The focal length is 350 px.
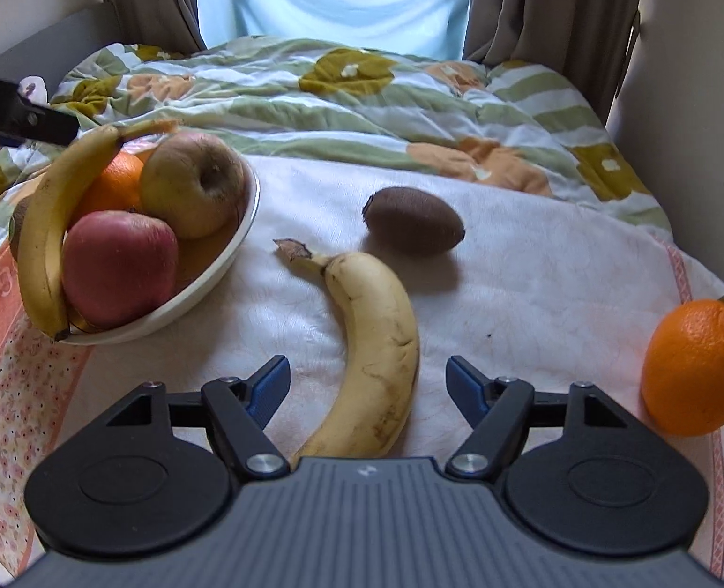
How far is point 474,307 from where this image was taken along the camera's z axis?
0.695 feet

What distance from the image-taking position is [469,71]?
91.9 cm

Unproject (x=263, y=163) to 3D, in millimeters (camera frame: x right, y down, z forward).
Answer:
(-91, -120, 297)

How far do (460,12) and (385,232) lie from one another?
4.446 ft

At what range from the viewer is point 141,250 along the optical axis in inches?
5.88

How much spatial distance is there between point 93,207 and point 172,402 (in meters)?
0.188

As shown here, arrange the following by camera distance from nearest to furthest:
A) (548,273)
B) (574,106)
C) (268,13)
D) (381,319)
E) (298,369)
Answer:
(381,319), (298,369), (548,273), (574,106), (268,13)

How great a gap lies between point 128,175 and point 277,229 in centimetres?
12.1

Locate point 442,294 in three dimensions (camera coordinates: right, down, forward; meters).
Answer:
(0.050, 0.000, 0.216)

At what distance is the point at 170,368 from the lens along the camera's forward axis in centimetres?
17.7

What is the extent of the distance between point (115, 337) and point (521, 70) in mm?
1162

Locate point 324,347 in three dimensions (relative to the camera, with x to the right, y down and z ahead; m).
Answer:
(-0.021, 0.030, 0.191)

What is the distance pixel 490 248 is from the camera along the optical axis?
0.798 feet

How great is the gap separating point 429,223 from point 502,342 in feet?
0.284

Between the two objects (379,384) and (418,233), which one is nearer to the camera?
(379,384)

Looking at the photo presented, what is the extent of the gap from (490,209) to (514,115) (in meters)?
0.584

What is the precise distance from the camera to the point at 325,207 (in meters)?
0.259

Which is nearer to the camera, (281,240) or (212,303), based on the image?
(212,303)

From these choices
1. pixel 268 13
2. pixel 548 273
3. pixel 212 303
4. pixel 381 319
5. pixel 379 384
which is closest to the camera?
pixel 379 384

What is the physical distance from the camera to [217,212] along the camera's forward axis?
0.670 ft

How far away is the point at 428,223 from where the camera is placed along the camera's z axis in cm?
21.5

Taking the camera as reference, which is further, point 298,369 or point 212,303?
point 212,303

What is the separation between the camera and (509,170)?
0.587m
